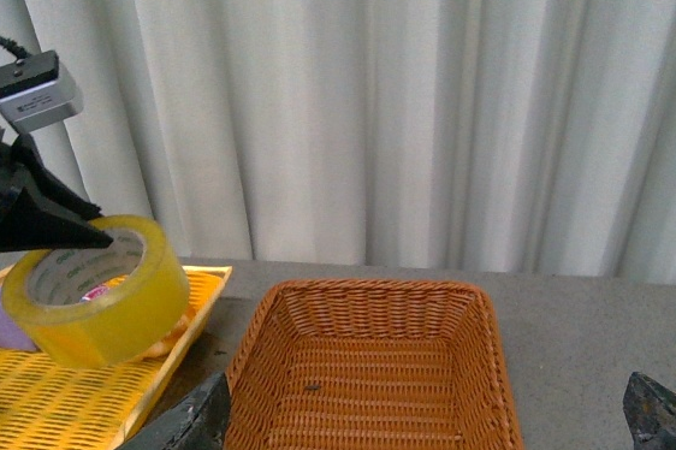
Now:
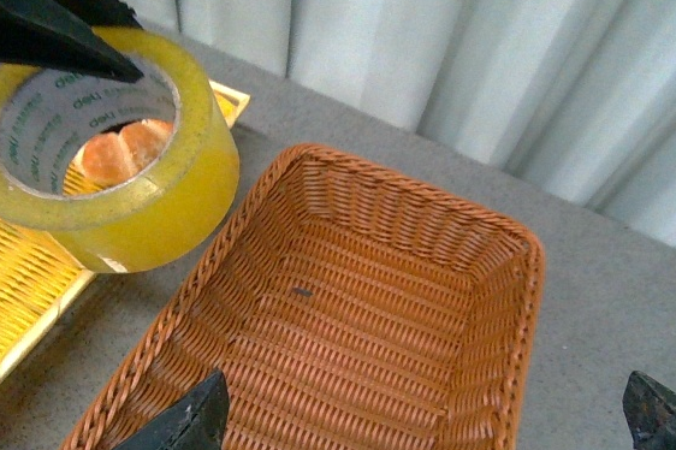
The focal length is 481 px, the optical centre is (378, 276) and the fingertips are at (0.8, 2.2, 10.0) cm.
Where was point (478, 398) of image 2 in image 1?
[481, 418]
